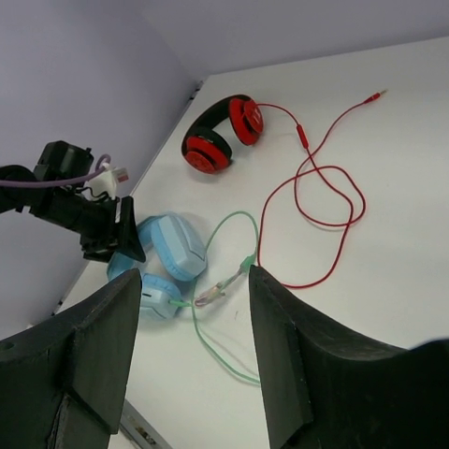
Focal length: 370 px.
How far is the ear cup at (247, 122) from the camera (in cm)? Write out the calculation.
Actual size ≈ 8.0 cm
Edge pixels: (239, 98), (254, 142)
Size in pixels = sqrt((254 - 239)^2 + (142 - 98)^2) = 46 px
Distance = focal length * actual size / size in pixels = 370 * 8.0 / 46 = 64.3 cm
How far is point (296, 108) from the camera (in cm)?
66.7
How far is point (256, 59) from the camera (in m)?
0.806
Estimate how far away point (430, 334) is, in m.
0.362
